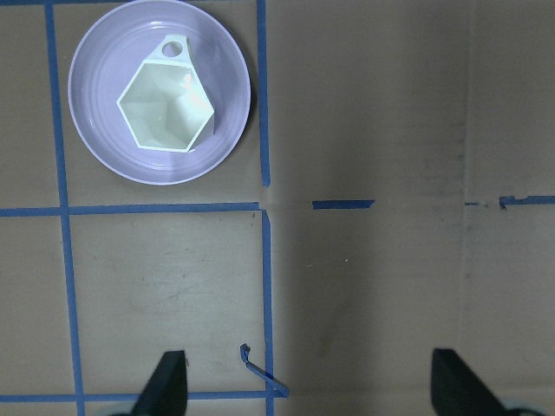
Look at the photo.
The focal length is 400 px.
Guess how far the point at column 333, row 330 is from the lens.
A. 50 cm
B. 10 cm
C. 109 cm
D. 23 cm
A.

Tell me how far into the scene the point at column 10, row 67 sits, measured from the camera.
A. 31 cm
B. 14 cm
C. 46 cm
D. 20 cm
C.

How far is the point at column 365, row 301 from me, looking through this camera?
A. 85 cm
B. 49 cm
B.

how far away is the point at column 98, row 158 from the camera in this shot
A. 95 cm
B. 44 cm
B.

